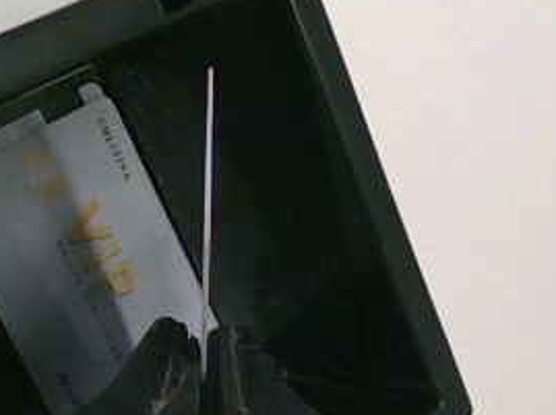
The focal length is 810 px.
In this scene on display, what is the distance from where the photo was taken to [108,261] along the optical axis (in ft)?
0.683

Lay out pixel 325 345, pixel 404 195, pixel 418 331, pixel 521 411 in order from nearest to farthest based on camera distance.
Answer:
pixel 418 331, pixel 325 345, pixel 404 195, pixel 521 411

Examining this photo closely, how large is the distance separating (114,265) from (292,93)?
72 millimetres

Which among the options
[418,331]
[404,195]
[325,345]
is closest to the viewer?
[418,331]

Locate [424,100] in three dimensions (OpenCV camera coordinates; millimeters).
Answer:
(53, -39, 302)

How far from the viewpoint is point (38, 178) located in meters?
0.197

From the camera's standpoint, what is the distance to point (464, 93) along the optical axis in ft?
1.041

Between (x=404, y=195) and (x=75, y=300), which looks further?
(x=404, y=195)

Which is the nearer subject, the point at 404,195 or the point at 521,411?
the point at 404,195

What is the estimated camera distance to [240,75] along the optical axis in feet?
0.570

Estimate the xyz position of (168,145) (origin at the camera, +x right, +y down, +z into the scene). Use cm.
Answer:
(-2.8, -1.6, 20.6)

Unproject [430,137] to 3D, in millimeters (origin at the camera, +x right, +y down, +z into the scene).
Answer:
(55, -26, 304)

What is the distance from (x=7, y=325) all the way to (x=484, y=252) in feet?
0.645

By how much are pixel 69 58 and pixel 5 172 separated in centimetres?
7.5

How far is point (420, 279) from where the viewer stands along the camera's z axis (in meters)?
0.181

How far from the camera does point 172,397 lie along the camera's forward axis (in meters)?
0.098

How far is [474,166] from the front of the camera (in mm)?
320

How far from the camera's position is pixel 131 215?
0.697ft

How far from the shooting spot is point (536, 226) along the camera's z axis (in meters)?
0.346

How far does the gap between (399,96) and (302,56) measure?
138 mm

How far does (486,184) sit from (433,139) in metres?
0.036

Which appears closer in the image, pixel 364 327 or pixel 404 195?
pixel 364 327

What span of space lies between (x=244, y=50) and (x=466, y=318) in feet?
0.595
